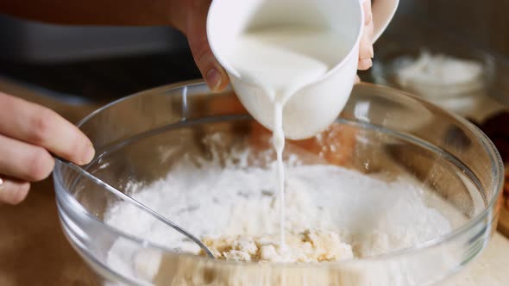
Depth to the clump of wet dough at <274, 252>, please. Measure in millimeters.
500 millimeters
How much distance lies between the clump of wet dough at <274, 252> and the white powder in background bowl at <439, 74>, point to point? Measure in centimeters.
32.1 centimeters
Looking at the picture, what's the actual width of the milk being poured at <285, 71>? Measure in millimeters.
51 millimeters
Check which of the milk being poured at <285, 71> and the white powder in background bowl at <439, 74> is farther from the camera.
the white powder in background bowl
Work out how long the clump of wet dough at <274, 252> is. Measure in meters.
0.084 meters
